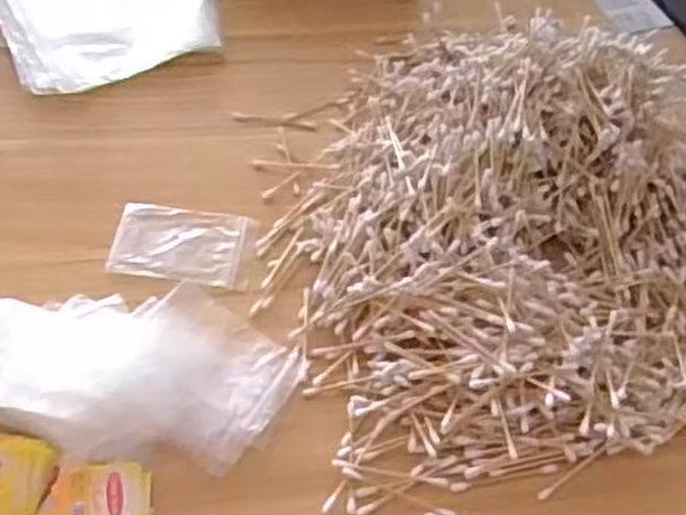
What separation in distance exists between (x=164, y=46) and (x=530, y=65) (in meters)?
0.30

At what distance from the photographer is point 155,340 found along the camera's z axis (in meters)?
0.51

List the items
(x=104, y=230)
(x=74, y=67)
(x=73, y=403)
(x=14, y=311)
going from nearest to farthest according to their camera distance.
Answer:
(x=73, y=403) < (x=14, y=311) < (x=104, y=230) < (x=74, y=67)

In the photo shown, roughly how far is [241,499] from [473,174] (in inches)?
10.42

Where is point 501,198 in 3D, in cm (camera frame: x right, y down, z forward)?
(11.1, -4.1, 58.1)

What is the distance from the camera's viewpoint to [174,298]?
53.6cm

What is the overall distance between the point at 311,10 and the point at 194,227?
0.922ft

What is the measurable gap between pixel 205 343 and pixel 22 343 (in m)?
0.11

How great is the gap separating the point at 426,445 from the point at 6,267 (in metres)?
0.30

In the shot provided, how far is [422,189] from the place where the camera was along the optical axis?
22.25 inches

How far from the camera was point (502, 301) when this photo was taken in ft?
1.70

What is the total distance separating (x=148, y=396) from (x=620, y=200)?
0.34 m

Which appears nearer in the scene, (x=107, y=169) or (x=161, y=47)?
(x=107, y=169)

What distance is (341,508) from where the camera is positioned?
47.7 centimetres

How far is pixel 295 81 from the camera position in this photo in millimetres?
703

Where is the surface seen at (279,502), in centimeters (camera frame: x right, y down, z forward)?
(-3.7, 14.1, 47.7)

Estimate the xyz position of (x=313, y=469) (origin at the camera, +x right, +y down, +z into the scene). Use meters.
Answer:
(-0.018, 0.125, 0.487)

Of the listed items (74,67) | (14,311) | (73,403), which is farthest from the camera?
(74,67)

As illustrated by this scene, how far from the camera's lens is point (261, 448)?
1.606 feet

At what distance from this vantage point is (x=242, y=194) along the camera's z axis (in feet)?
2.02

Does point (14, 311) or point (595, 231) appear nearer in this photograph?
point (14, 311)

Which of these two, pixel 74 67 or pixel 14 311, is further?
pixel 74 67

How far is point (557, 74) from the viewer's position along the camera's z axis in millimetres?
603
